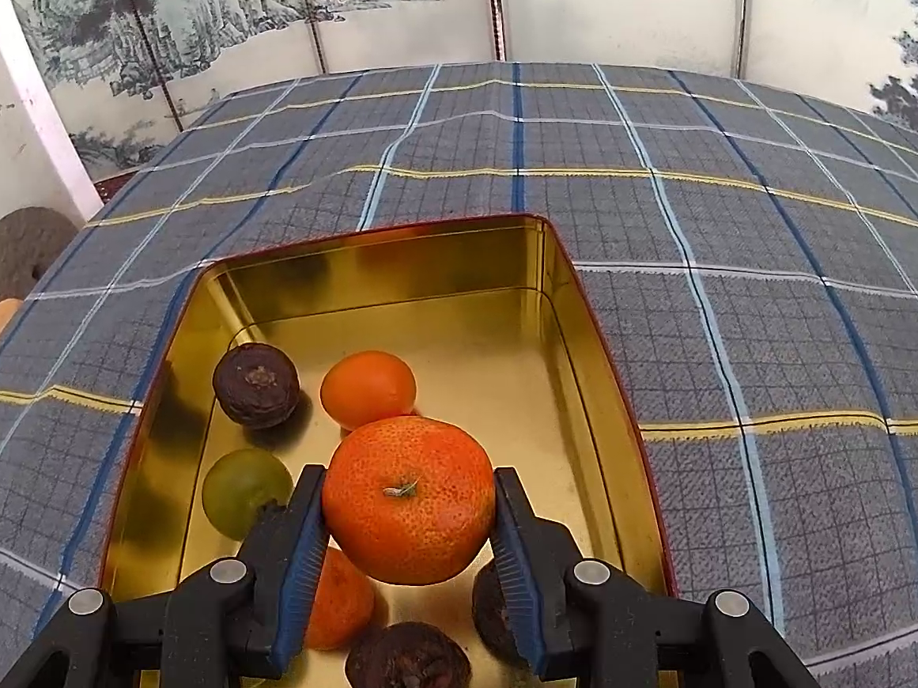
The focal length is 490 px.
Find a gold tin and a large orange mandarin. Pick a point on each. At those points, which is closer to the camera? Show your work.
Gold tin: pixel (481, 304), depth ≈ 24.6 cm
Large orange mandarin: pixel (410, 493), depth ≈ 9.4 cm
Compare the depths: 9.4 < 24.6
Closer: large orange mandarin
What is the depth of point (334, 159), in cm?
39.8
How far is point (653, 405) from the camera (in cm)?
19.4
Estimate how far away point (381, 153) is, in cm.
38.1
